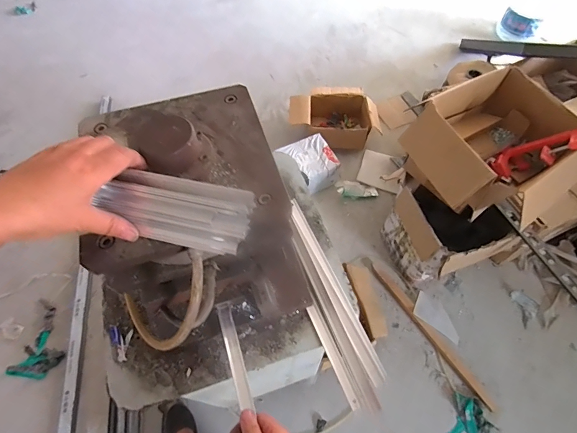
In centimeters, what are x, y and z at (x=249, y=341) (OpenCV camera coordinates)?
(-6.3, 20.4, 57.1)

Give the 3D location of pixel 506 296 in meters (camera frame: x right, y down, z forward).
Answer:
(0.941, 0.345, 1.517)

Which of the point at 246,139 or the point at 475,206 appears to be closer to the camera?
the point at 246,139

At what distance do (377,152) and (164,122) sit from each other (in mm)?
1644

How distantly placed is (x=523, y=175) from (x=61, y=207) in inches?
53.70

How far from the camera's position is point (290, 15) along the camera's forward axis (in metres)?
2.412

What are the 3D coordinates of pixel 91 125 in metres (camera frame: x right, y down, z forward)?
(-0.252, -0.116, 0.449)

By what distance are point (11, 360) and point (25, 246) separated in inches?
17.91

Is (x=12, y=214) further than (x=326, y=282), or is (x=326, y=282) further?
(x=326, y=282)

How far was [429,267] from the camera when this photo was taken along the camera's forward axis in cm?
133.9

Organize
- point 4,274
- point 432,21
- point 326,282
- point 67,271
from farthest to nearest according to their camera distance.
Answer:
point 432,21
point 67,271
point 4,274
point 326,282

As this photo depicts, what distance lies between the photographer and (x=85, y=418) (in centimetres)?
125.9

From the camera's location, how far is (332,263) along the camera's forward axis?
0.639 m

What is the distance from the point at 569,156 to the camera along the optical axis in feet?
3.251

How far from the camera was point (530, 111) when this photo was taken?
1.185m

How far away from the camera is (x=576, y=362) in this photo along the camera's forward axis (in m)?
1.392

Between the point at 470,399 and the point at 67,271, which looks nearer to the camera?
the point at 470,399

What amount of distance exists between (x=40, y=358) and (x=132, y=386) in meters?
1.133

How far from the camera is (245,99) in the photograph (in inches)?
18.80

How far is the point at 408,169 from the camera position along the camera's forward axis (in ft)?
4.587

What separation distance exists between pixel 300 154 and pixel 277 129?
0.418m

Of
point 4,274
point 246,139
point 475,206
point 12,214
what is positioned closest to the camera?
point 12,214

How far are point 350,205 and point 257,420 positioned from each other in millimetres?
1360
